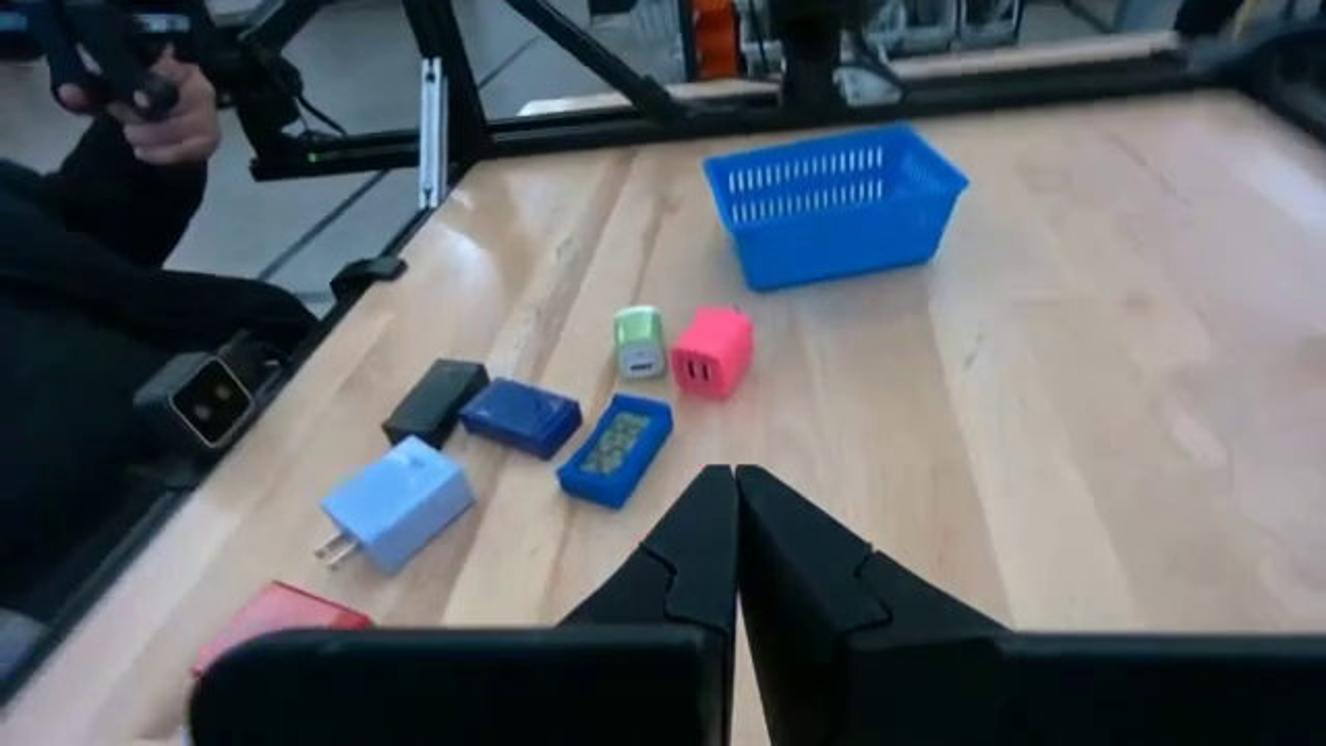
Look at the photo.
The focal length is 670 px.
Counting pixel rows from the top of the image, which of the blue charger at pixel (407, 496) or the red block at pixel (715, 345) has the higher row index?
the blue charger
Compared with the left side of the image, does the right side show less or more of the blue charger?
less
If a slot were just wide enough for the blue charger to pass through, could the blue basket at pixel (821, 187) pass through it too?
no
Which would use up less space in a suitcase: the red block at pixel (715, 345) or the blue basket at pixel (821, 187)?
the red block
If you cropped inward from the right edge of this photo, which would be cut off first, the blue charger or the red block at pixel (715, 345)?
the red block
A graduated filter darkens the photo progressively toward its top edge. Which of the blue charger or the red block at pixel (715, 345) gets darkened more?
the red block
